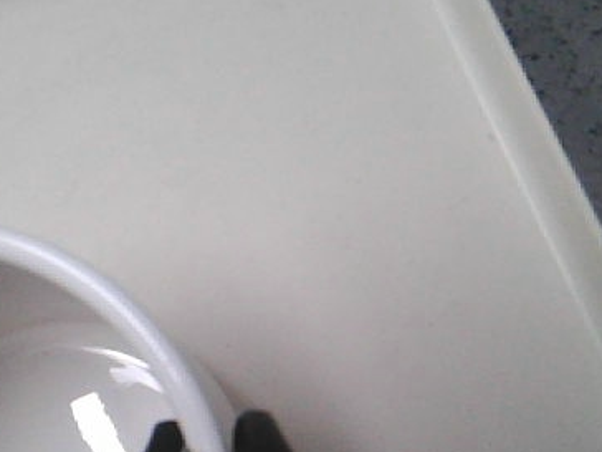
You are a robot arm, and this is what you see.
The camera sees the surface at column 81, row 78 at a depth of 23.3 centimetres.
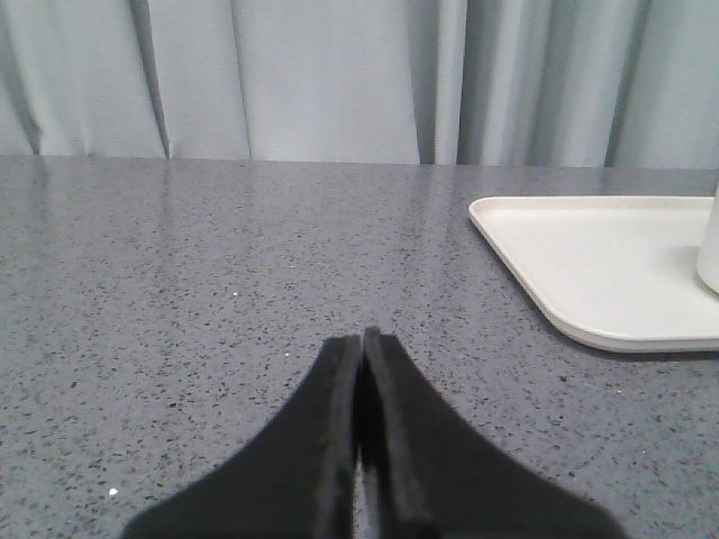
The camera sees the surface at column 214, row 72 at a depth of 56.1 centimetres.
